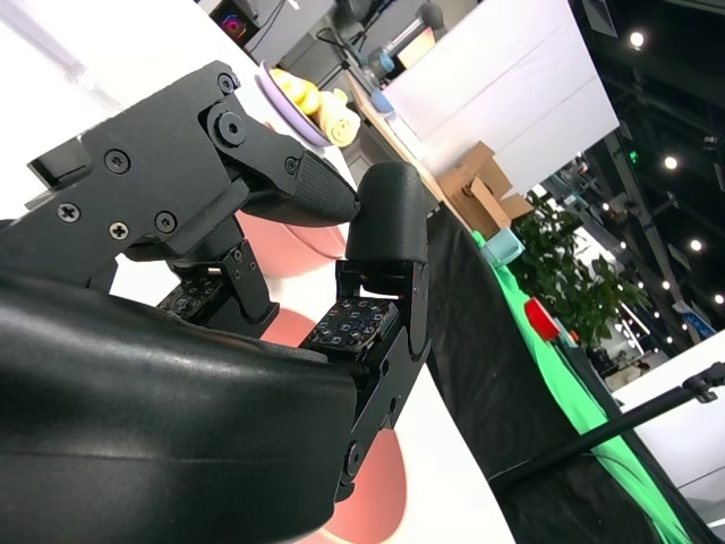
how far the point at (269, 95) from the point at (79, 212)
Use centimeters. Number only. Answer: 72.0
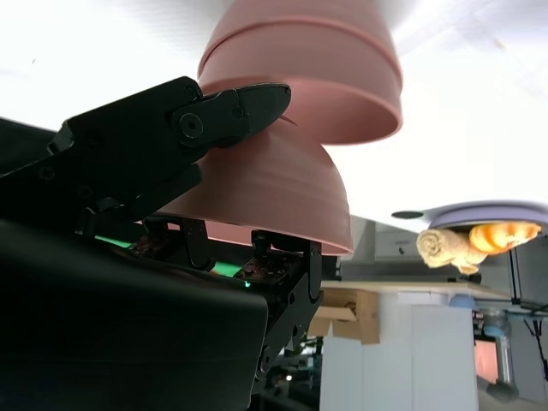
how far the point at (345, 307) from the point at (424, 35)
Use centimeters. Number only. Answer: 181.8
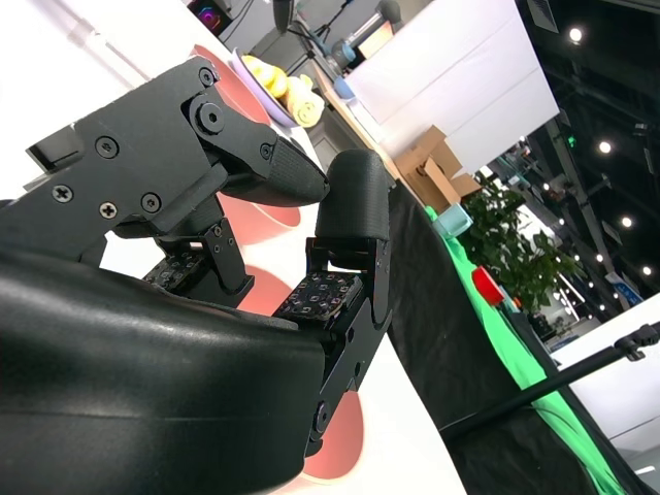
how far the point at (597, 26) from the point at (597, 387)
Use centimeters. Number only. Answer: 292.7
